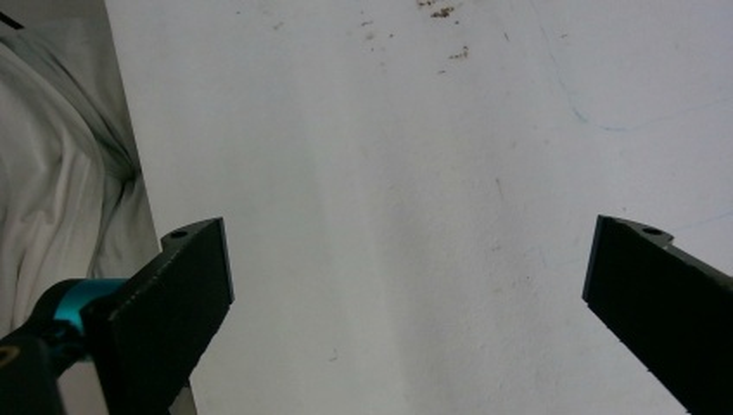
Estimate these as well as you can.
1. Range to pixel (714, 372)?
6.3 centimetres
2. Give me the range from the camera to pixel (412, 370).
24.6 centimetres
3. i need the depth for pixel (284, 189)
26.0 centimetres
4. Is pixel (218, 303) in front of pixel (439, 66), as seen from the camera? (Y/N)
Y
